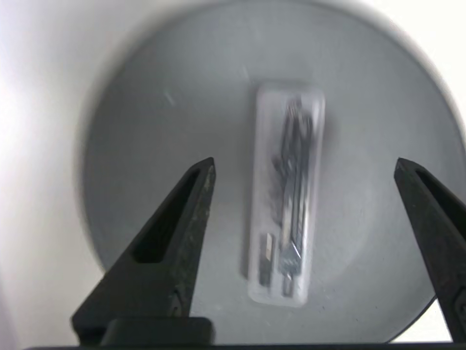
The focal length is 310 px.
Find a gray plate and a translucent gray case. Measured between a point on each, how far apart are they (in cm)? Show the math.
Gray plate: at (163, 121), depth ~ 19.1 cm
Translucent gray case: at (285, 194), depth ~ 19.1 cm
Difference in the image plane ~ 8.7 cm
Depth difference = 19.1 - 19.1 = 0.0 cm
Total distance = sqrt(difference in the image plane**2 + depth difference**2) = sqrt(8.7**2 + 0.0**2) = 8.7 cm
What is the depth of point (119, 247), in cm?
20.3
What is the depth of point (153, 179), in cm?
20.1
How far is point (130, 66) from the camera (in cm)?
17.9
